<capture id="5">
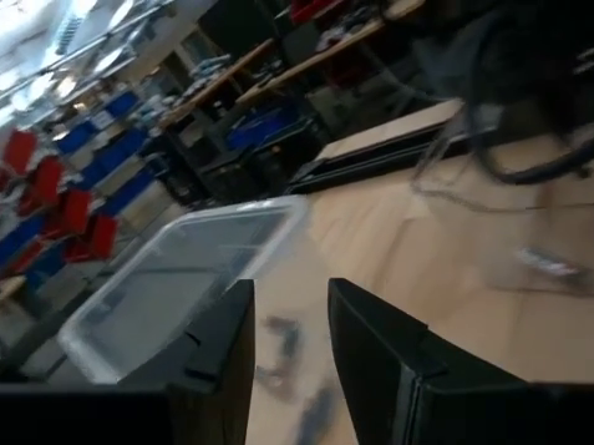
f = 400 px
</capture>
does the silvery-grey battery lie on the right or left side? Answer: right
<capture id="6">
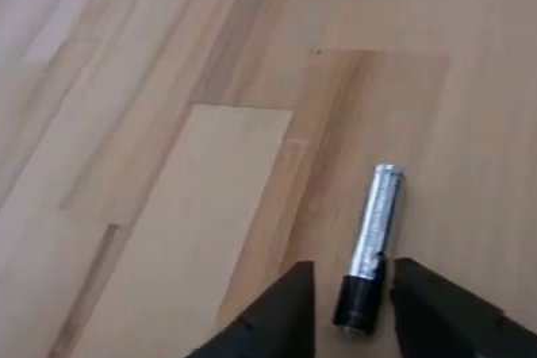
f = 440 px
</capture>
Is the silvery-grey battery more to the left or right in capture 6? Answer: right
